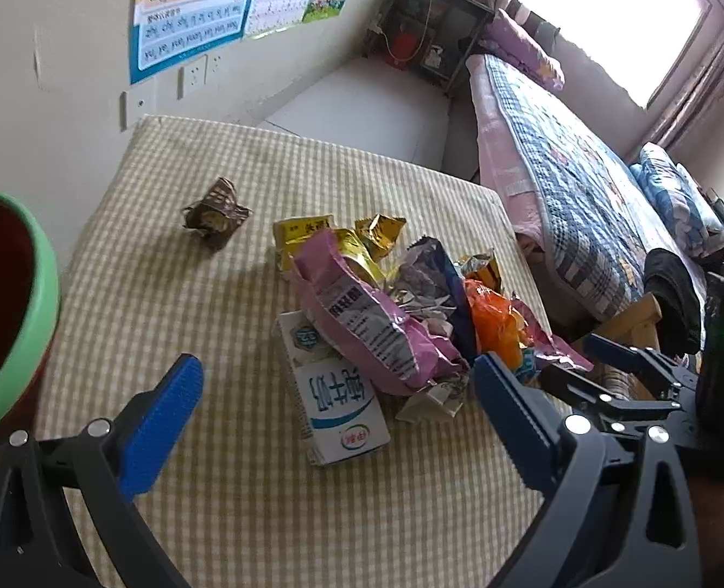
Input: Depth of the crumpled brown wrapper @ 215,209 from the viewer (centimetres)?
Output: about 24.9 cm
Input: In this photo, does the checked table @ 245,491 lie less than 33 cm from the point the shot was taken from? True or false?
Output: true
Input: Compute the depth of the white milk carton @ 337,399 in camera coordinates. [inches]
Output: about 8.5 in
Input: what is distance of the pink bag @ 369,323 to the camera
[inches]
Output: about 8.2 in
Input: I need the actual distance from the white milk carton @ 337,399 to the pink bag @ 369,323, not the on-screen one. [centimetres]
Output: about 5.7 cm
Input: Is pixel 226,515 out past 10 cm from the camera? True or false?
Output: true
